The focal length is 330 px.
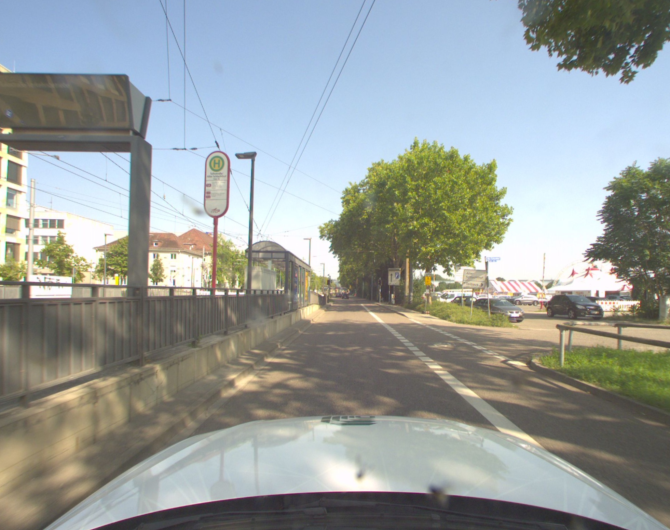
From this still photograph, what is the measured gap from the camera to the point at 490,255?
1753 cm

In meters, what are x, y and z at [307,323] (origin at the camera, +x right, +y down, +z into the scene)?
(-1.28, 2.68, 15.29)

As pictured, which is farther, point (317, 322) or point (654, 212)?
point (654, 212)

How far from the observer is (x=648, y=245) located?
60.9 feet

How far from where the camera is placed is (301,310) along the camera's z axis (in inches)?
670

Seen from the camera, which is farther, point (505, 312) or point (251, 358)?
point (505, 312)

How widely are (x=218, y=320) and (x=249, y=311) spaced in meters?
2.08

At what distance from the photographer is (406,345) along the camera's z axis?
8931mm

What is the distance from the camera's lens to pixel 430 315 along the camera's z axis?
20.1 m

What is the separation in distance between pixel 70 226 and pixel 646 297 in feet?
332

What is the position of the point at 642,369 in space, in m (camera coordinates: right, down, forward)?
(4.96, 1.66, 5.10)

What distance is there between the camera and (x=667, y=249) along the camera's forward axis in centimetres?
1837

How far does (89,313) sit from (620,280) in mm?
31729

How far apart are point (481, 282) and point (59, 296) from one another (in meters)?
24.3

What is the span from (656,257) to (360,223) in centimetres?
2483

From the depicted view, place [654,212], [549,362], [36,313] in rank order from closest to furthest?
[549,362] → [36,313] → [654,212]

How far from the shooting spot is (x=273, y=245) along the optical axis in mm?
15156

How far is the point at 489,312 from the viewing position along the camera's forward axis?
17211mm

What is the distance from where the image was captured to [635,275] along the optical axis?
2078cm

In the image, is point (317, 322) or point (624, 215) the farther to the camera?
point (624, 215)

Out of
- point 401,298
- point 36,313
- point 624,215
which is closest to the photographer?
point 36,313

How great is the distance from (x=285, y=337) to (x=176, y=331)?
5.43m

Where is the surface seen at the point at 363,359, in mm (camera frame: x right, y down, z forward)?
(608, 2025, 7085)
